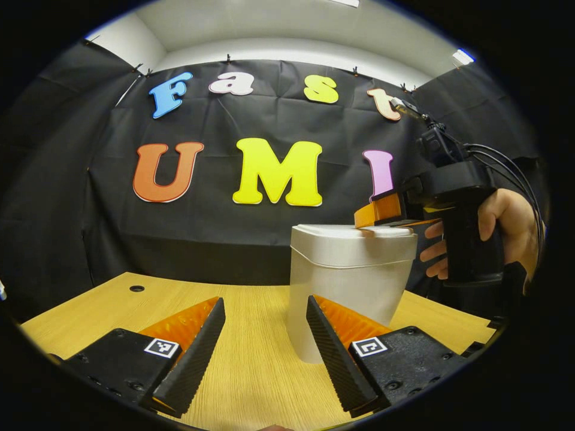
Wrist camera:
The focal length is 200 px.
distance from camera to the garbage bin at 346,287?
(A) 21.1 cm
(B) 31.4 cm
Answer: (A) 21.1 cm
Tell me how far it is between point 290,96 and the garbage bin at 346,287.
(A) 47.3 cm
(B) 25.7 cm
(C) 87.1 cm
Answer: (C) 87.1 cm
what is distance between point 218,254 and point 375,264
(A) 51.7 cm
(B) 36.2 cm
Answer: (A) 51.7 cm
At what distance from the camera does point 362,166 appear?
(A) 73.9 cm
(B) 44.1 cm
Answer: (A) 73.9 cm
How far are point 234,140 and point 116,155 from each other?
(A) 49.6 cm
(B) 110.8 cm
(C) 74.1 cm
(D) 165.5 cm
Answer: (A) 49.6 cm
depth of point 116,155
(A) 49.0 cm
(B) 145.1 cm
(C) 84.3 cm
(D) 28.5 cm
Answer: (A) 49.0 cm
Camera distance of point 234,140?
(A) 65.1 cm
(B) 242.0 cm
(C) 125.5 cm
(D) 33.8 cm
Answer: (A) 65.1 cm
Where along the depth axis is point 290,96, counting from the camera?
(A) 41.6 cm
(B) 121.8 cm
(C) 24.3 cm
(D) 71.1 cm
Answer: (D) 71.1 cm
